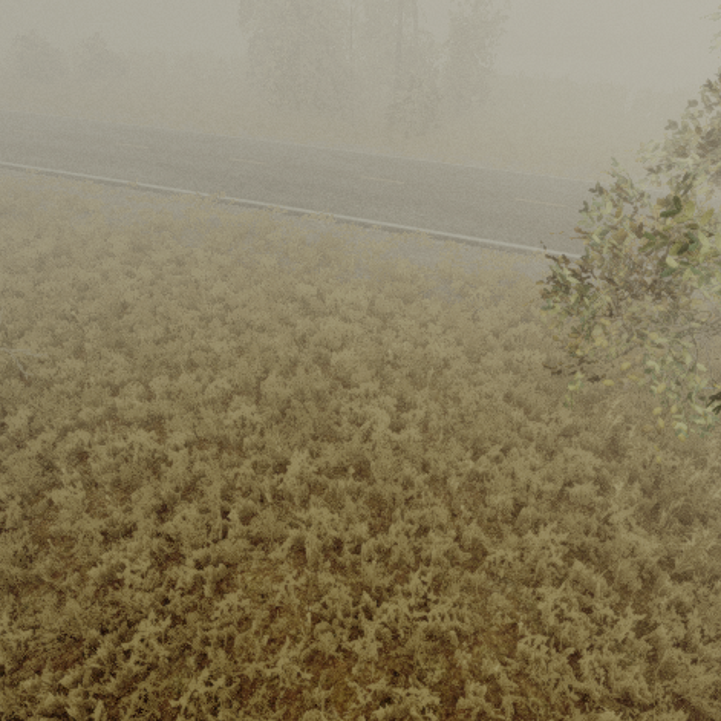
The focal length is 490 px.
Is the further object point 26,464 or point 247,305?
point 247,305

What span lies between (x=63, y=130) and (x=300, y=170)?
42.9 feet

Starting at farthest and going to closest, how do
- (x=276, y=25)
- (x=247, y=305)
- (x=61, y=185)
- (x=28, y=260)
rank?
(x=276, y=25) > (x=61, y=185) > (x=28, y=260) > (x=247, y=305)

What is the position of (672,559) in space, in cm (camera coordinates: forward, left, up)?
(681, -459, -293)

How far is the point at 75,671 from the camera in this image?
559 centimetres

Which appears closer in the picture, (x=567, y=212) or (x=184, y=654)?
(x=184, y=654)

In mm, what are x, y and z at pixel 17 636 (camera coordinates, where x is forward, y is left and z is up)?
(5756, 4031, -3267)

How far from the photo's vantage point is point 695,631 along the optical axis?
18.7 feet

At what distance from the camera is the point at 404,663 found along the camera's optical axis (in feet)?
19.0

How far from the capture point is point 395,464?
7.38m

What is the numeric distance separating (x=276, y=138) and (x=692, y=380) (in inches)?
901

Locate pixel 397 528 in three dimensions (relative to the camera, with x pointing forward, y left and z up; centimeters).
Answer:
(694, -55, -246)

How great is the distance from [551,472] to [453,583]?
8.96 ft

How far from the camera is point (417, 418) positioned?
350 inches

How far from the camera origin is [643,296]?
7.36m

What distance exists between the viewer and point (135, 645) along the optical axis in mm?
5518

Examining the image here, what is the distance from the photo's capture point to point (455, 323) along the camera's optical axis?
444 inches

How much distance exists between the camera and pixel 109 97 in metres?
31.1

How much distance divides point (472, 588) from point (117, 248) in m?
12.9

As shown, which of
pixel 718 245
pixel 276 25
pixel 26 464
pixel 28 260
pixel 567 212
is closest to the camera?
pixel 718 245

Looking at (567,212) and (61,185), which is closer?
(567,212)

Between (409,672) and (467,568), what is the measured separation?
5.39ft

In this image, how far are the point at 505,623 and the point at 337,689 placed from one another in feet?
7.53
